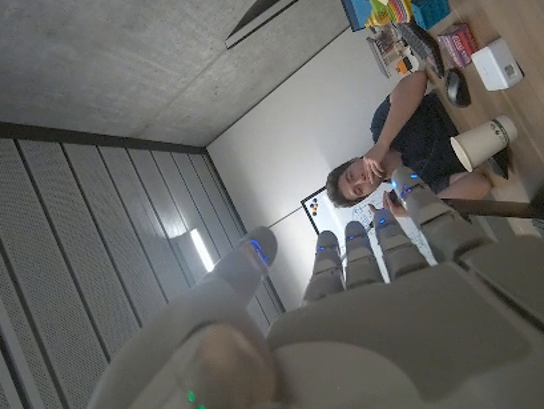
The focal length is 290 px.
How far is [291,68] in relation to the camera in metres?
2.31

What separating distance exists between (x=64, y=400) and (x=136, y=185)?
107.7cm

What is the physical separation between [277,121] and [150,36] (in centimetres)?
121.5

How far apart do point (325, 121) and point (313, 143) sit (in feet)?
0.57

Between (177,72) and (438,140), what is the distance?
1386 millimetres

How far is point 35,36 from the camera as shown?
1128 mm

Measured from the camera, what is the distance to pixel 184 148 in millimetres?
2452

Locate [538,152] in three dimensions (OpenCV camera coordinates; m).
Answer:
(0.536, -0.096, 0.575)

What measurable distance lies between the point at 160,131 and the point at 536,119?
2066 millimetres

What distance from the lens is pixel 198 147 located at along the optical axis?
2.65 metres

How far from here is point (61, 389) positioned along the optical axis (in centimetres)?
112.2

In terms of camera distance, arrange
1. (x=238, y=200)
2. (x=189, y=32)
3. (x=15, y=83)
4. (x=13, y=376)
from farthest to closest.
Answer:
(x=238, y=200) → (x=189, y=32) → (x=15, y=83) → (x=13, y=376)

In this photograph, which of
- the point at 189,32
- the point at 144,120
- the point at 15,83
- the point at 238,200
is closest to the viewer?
the point at 15,83

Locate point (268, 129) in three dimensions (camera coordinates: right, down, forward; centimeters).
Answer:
(-2.8, -57.2, 247.5)

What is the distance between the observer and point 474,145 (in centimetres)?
64.9

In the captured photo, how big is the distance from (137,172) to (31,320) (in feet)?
3.20

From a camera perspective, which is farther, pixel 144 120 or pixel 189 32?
pixel 144 120

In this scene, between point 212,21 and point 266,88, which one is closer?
point 212,21

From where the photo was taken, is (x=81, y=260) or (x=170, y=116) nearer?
(x=81, y=260)

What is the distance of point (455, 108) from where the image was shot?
981 millimetres

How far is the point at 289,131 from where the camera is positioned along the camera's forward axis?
94.61 inches

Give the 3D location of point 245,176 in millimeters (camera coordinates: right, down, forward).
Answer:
(-225, -223, 2575)

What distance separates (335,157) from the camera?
88.78 inches
